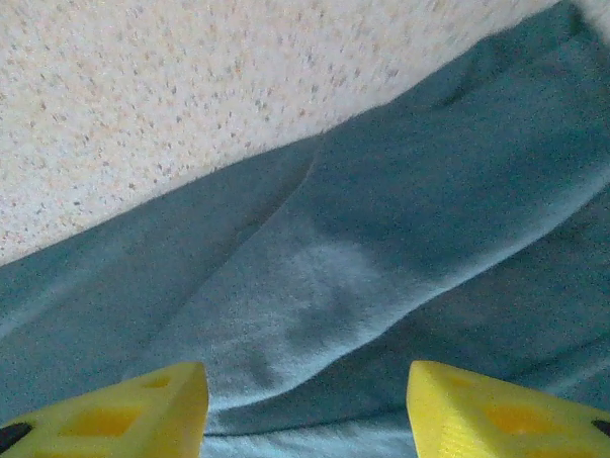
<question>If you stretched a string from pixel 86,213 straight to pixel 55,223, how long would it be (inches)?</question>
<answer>Around 0.9 inches.</answer>
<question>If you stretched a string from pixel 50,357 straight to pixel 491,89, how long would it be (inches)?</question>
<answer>Around 11.0 inches.</answer>
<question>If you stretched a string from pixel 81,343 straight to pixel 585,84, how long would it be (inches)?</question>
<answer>Around 11.4 inches.</answer>
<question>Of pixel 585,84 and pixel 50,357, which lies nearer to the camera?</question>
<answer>Pixel 585,84.</answer>
